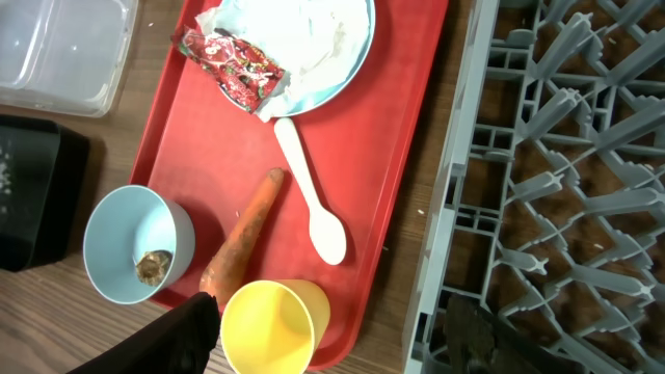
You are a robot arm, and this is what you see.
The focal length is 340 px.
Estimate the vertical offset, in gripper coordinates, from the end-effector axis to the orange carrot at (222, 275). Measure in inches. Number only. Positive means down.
5.4
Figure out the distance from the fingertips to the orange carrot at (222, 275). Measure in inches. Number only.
9.8
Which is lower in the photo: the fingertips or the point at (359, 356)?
the point at (359, 356)
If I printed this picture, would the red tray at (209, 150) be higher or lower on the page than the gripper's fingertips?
higher
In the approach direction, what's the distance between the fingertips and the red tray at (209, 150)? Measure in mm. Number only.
289
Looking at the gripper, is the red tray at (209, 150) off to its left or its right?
left
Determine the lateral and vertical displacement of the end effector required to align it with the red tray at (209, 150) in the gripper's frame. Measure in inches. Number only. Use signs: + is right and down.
(-5.4, 2.0)
